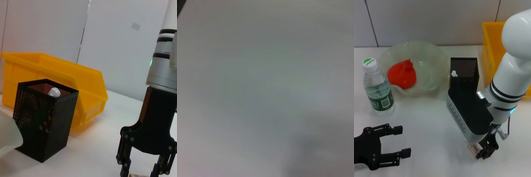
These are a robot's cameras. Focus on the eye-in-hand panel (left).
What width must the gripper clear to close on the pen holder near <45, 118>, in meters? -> 0.098 m.
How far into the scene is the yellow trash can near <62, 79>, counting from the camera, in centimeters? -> 44.2 cm.
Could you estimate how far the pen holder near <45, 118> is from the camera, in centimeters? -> 33.8 cm.
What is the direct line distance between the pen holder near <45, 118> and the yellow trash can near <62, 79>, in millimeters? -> 122 mm.
